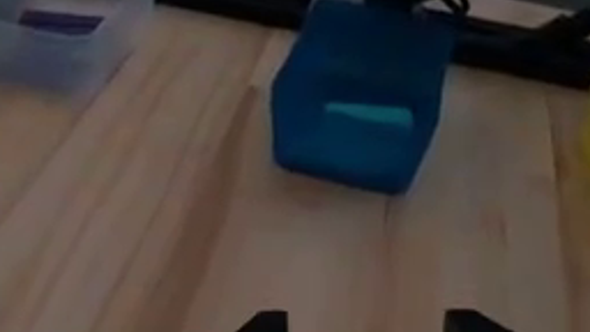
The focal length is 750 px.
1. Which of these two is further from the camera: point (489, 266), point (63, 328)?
Point (489, 266)
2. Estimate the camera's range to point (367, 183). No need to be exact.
About 23 in
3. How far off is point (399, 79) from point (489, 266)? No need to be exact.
About 8 in
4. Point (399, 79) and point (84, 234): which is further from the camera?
Point (399, 79)
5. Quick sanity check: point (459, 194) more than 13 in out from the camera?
Yes
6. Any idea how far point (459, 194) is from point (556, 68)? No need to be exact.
About 9 in
